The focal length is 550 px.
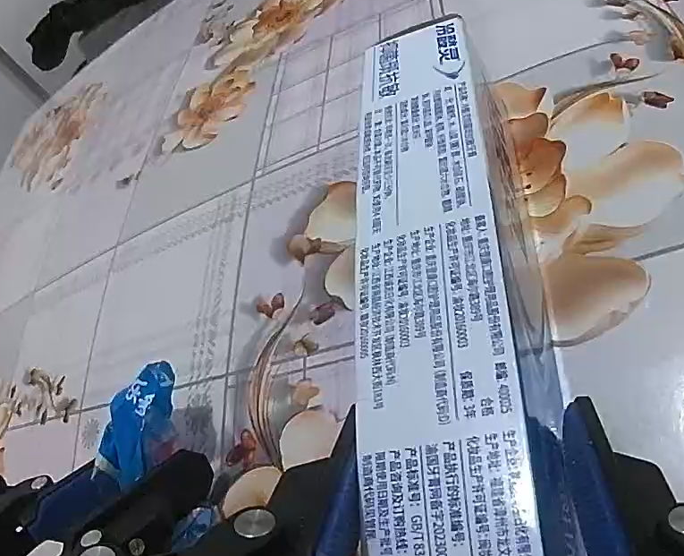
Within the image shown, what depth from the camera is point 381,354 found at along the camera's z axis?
0.358 ft

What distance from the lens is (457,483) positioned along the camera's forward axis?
3.49 inches

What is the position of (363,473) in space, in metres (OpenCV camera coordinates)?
(0.003, 0.036, 0.097)

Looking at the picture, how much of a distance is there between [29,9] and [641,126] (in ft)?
5.15

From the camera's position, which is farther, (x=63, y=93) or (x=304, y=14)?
(x=63, y=93)

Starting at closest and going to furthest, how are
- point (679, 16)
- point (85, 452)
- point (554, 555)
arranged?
point (554, 555), point (679, 16), point (85, 452)

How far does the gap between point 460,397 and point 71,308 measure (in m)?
0.27

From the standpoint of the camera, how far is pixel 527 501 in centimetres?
8.1

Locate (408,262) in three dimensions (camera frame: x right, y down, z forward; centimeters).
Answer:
(1.4, -0.3, 11.8)

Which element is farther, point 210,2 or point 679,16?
point 210,2

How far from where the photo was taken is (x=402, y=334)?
10.9 centimetres

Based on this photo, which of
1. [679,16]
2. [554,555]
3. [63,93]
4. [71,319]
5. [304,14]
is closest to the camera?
[554,555]

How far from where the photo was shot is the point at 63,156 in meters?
0.45

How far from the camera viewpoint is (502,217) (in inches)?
4.76

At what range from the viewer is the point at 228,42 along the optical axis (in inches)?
14.32

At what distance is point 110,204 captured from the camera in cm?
32.8

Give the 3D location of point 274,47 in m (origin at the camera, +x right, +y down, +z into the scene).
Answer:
(-0.047, -0.141, 0.319)

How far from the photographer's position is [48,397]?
0.870ft

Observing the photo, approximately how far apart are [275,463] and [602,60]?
0.601 ft

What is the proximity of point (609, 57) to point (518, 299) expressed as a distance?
125 millimetres

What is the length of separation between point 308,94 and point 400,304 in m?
0.18

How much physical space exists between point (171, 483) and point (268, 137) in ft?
0.56

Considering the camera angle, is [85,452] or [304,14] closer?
[85,452]
